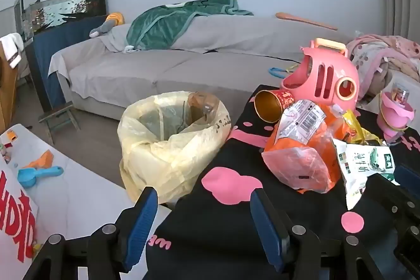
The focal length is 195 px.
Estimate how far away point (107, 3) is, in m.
1.700
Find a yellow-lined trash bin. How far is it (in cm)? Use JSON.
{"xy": [168, 144], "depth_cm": 31.2}
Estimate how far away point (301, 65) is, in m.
0.476
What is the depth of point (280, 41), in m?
1.096
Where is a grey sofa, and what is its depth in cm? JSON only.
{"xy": [189, 59], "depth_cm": 119.6}
